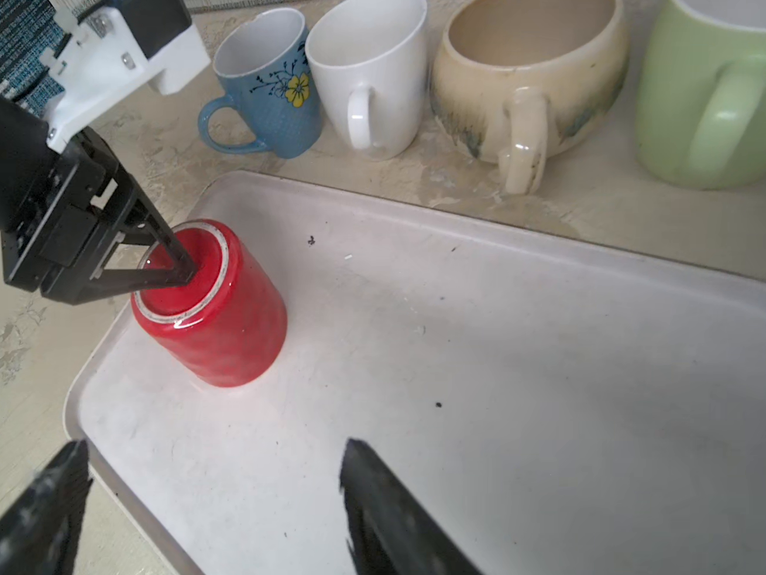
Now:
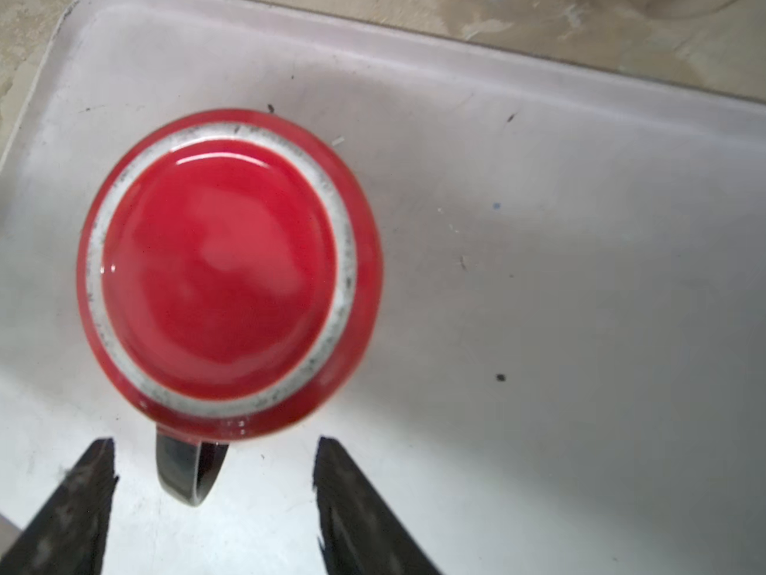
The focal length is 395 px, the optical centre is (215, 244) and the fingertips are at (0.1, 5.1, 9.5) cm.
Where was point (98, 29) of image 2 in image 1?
[223, 194]
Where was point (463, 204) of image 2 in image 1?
[420, 296]
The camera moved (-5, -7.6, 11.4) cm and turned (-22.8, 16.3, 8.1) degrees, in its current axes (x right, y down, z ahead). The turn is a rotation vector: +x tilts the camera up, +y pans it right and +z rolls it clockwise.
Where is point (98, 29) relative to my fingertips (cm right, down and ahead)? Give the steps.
In image 1: (223, 194)
Lens distortion: small, but non-square pixels can throw off triangulation
Estimated depth ≈ 22.9 cm
Right of the camera ≈ -6.8 cm
Down from the camera ≈ -11.6 cm
From the fingertips = (right, down, depth) - fingertips = (-6.8, -11.6, 22.9) - (0.1, 5.1, 9.5) = (-6.9, -16.7, 13.4) cm
Is that point where the fingertips would close? no
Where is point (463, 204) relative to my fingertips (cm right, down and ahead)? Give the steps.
In image 1: (420, 296)
Lens distortion: small
Without the rotation = (420, 296) rotated by (22.8, -16.3, -8.1) degrees = (291, 118)
Shift in x = 291 - 463 = -172 px
Pixels from centre = 291 - 215 = 76 px
Depth = (focal length * move right - pixels from centre * move ahead) / shift = (395 * (-5) - 76 * 11.4) / (-172) = (-1975 - 866.4) / (-172) = -2841.4 / (-172) = 16.5 cm
Right of the camera = (x - centre x) * depth / focal length = (463 - 215) * 16.5 / 395 = 10.4 cm
Down from the camera = (y - centre y) * depth / focal length = (204 - 244) * 16.5 / 395 = -1.7 cm
From the fingertips = (right, down, depth) - fingertips = (10.4, -1.7, 16.5) - (0.1, 5.1, 9.5) = (10.3, -6.8, 7.0) cm
Is that point where the fingertips would close? no
